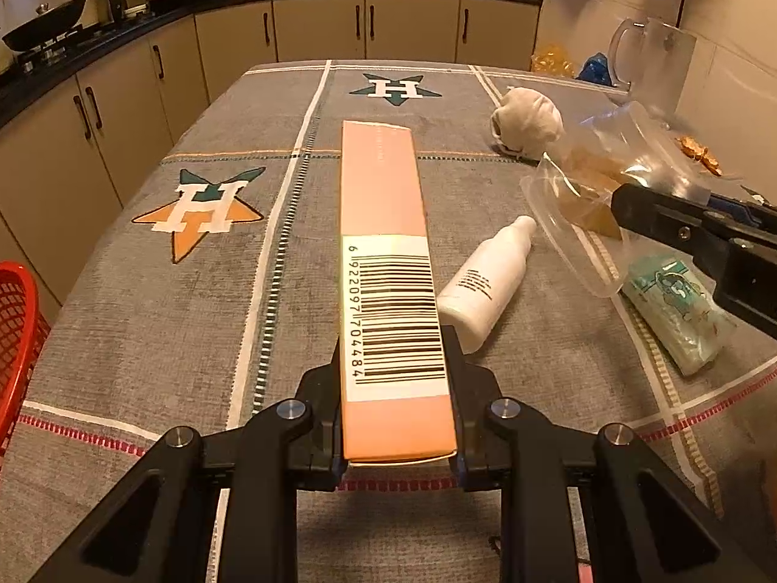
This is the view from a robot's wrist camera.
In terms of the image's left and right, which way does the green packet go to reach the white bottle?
left
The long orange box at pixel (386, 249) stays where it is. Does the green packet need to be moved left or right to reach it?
left
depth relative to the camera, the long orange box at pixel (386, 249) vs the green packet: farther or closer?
closer
